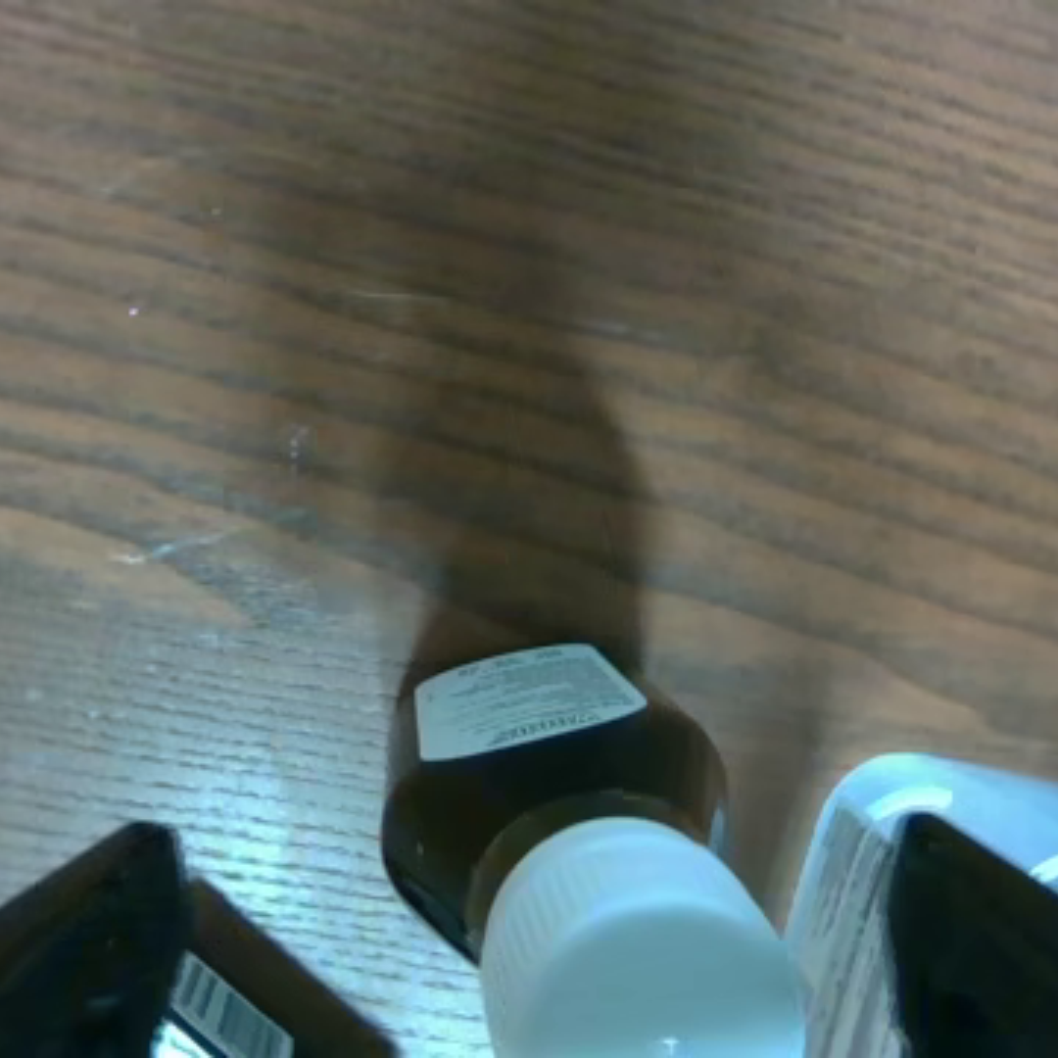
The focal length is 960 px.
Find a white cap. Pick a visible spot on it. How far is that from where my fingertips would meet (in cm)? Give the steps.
Where the fingertips would meet: pixel (502, 869), depth ≈ 9.5 cm
White cap: pixel (633, 953), depth ≈ 8.6 cm
Ahead = object depth - fingertip depth = 8.6 - 9.5 = -0.9 cm
Right of the fingertips ≈ 1.2 cm
Down from the fingertips ≈ 0.5 cm
Total distance = √(ahead² + right² + down²) = √((-0.9)² + 1.2² + 0.5²) = 1.6 cm
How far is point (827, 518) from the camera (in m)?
0.203
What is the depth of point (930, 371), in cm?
20.4
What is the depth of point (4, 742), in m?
0.186
